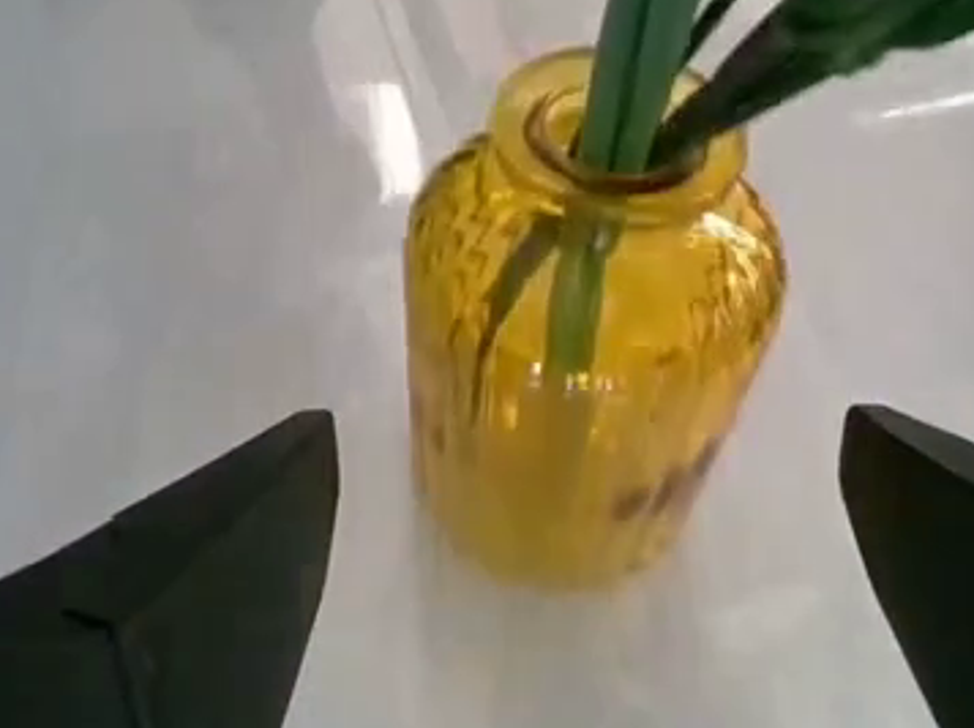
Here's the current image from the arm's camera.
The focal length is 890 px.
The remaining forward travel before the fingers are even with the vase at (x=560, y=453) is 1 in.
